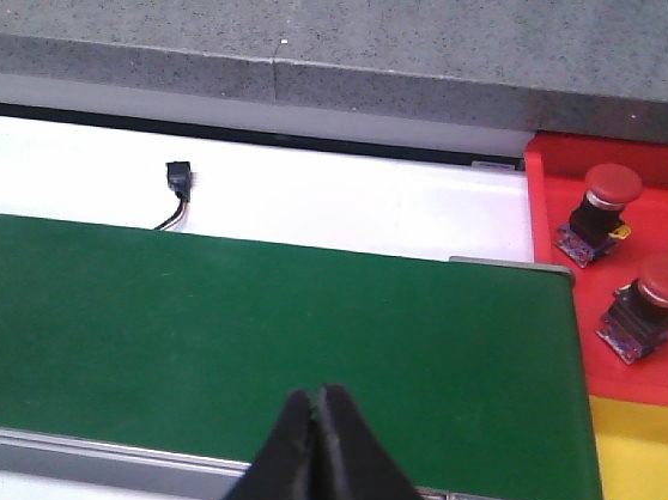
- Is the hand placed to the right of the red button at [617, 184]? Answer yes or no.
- no
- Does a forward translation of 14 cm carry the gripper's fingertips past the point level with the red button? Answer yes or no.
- no
